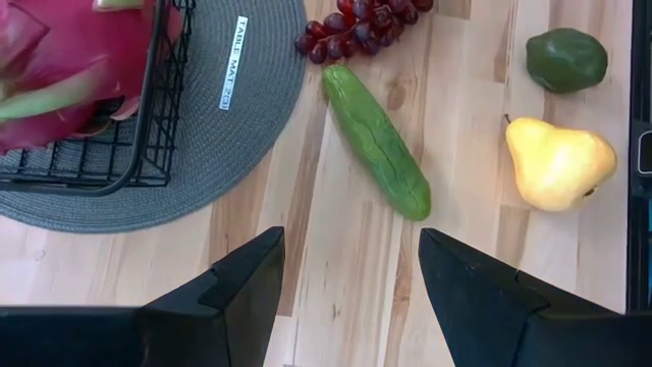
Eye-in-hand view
For it to be horizontally centred in the picture, the avocado would have to travel to the left.
The gripper backs away from the green cucumber by moving to the left.
In the image, the green cucumber is, relative to the yellow pear, on the left.
